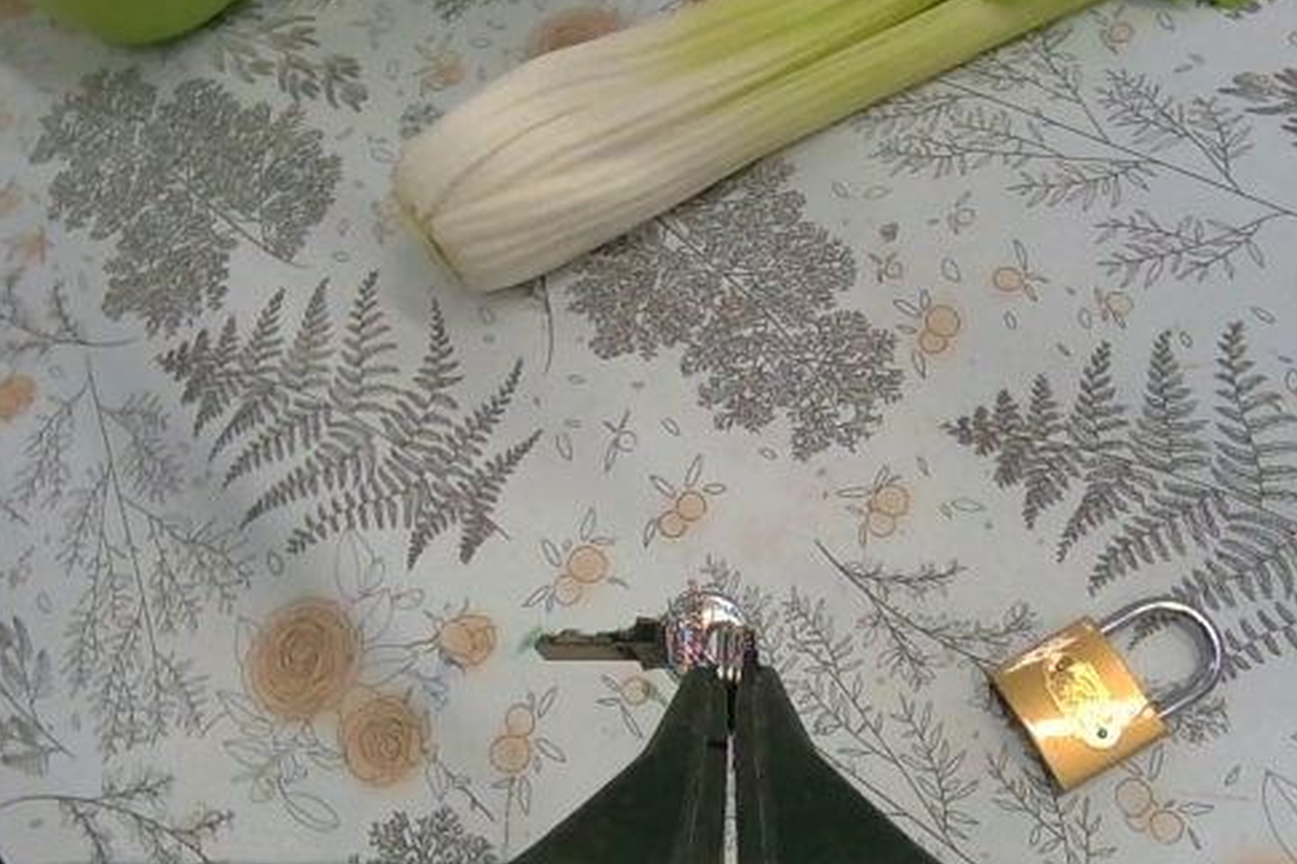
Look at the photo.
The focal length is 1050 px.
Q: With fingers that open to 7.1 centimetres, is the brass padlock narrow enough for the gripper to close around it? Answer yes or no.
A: Yes.
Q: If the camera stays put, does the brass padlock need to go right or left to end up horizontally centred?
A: left
